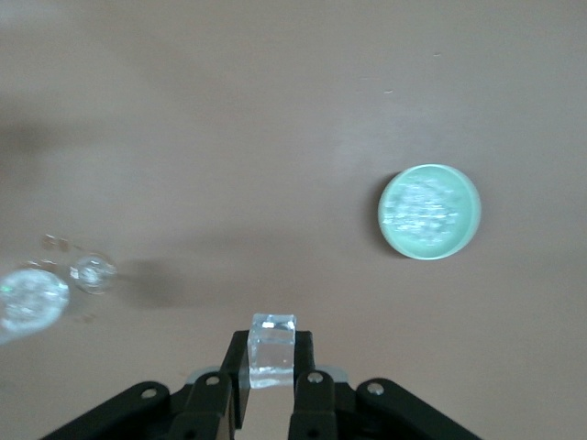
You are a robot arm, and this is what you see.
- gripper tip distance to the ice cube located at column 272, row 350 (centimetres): 2.4
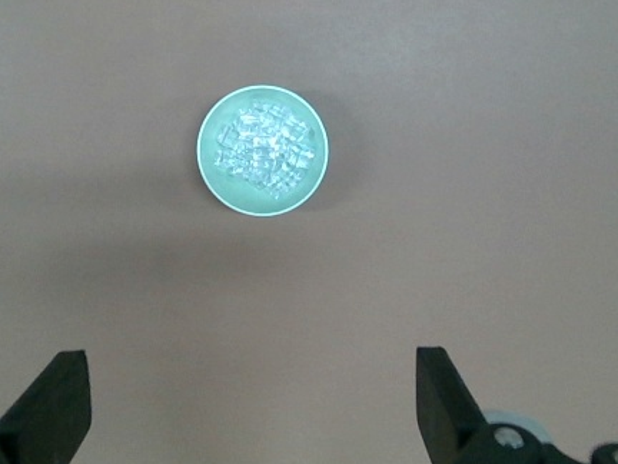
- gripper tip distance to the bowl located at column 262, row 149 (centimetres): 43.9
